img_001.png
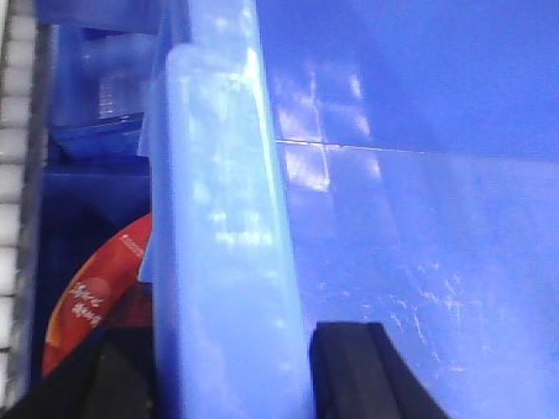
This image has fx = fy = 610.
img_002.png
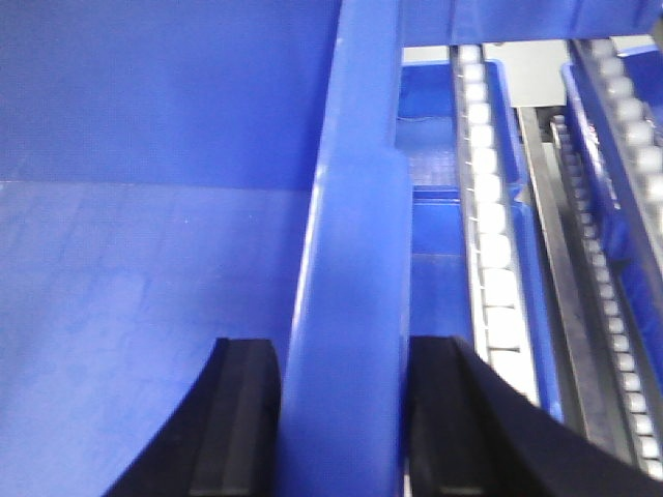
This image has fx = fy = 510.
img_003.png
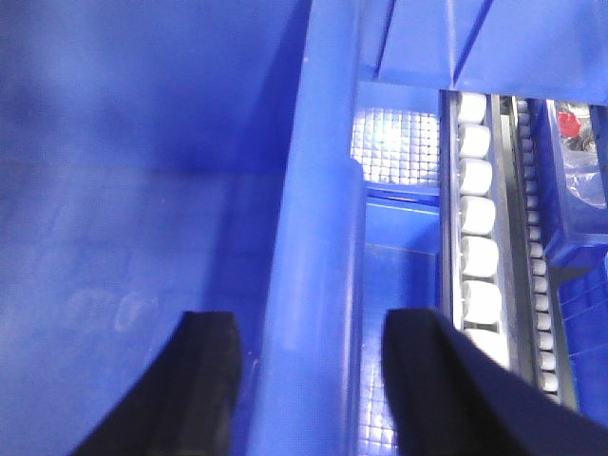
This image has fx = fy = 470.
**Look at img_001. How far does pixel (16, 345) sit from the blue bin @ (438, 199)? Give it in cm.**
around 26.7cm

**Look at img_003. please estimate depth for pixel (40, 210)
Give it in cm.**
around 31.3cm

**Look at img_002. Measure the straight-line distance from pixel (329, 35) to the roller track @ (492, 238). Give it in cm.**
around 27.4cm

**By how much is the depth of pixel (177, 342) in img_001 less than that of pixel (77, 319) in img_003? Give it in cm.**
21.3cm

